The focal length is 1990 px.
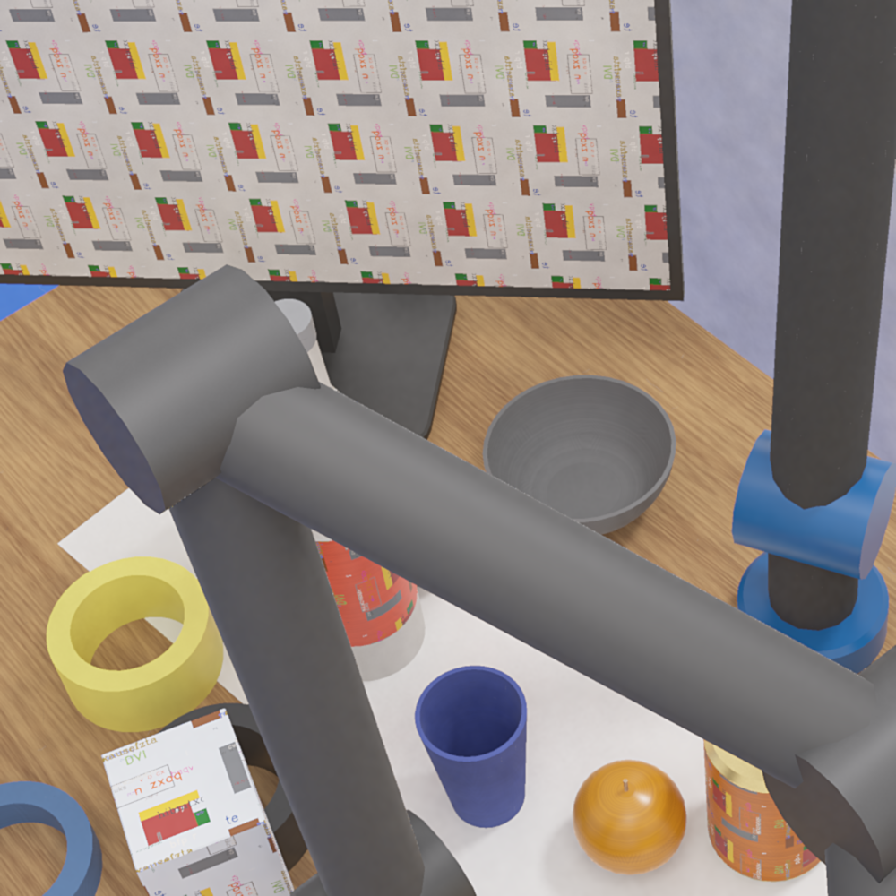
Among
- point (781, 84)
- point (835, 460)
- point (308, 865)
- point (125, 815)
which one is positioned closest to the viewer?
point (125, 815)

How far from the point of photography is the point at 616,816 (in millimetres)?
1139

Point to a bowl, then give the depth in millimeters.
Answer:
[584,448], 1389 millimeters

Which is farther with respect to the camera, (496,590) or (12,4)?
(12,4)

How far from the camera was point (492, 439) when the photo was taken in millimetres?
1351

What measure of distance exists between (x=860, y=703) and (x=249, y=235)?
2.406 ft

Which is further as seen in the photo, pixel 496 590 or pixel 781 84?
pixel 781 84

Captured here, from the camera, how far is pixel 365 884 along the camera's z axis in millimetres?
947

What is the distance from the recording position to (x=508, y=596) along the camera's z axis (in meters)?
0.736

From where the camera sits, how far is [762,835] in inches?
44.11

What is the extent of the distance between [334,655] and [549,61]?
1.676 ft

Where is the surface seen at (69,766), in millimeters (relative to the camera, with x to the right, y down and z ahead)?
(-244, 205, 1279)

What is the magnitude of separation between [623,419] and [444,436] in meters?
0.132

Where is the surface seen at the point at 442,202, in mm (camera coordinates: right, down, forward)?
(-4, -164, 1325)

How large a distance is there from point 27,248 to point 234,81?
24.3 cm

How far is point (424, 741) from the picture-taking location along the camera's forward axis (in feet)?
3.763

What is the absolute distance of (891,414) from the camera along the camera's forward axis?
6.157ft

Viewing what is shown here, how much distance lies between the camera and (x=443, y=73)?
1.240m
